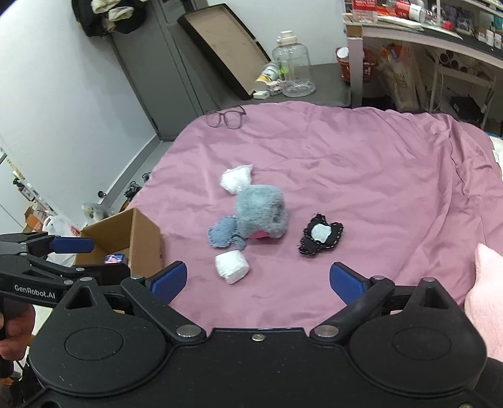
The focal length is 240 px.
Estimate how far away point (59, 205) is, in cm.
102.8
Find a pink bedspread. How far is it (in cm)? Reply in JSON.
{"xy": [412, 187], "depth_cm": 35.5}
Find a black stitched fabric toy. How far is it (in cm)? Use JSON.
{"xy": [322, 235], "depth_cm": 32.7}
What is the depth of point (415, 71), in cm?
62.1
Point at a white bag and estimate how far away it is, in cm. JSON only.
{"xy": [60, 225], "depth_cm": 107.5}
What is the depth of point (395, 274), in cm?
27.1
